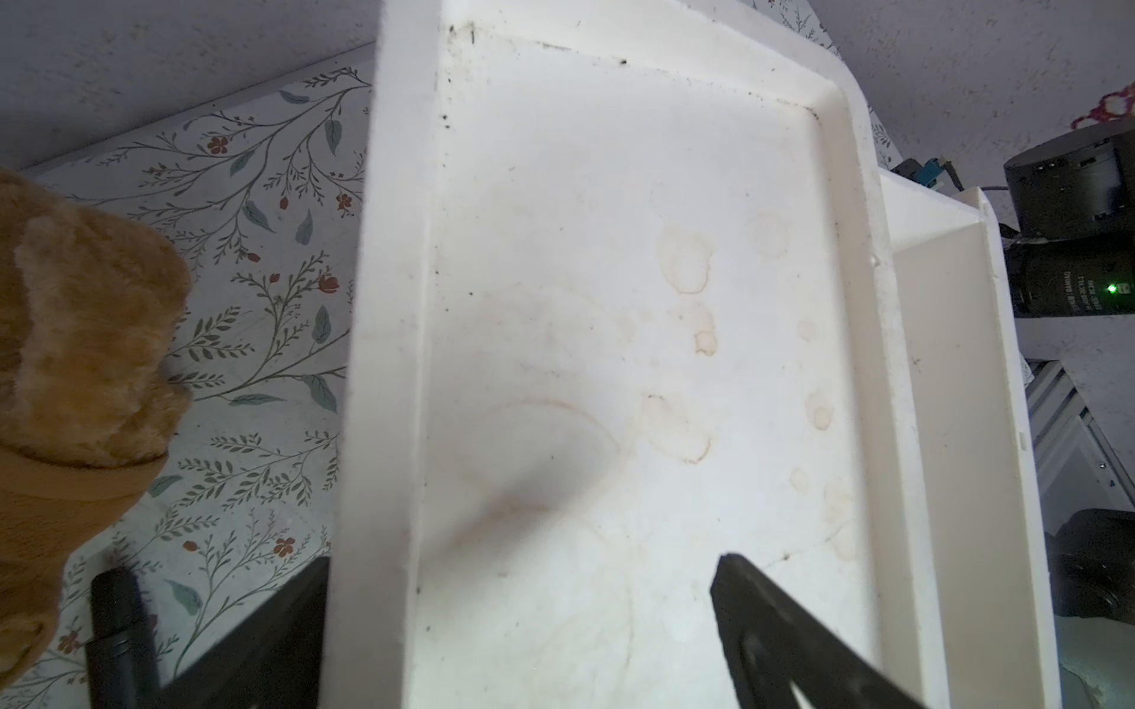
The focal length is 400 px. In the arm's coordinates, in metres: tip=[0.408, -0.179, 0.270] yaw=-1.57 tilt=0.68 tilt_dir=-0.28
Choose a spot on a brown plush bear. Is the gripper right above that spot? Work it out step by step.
Brown plush bear: at (92, 274)
Going straight down, the gripper lands at: (533, 558)
Offset right in the image ~ -0.206 m
Offset up in the image ~ 0.107 m
Image right, in the arm's axes = (cos(yaw), sin(yaw)) = (cos(-1.57), sin(-1.57)) = (0.001, -1.000)
Image up, in the arm's axes = (-sin(yaw), cos(yaw)) = (1.000, 0.001)
Move = offset right * image right + offset up * image up = -0.206 * (0.001, -1.000) + 0.107 * (1.000, 0.001) = (0.107, 0.206) m
New position = tip + move = (0.408, -0.179) + (0.107, 0.206) = (0.515, 0.027) m
Length of the move = sqrt(0.107**2 + 0.206**2) = 0.232 m
Lined up (within 0.02 m)? 0.232 >= 0.02, so no
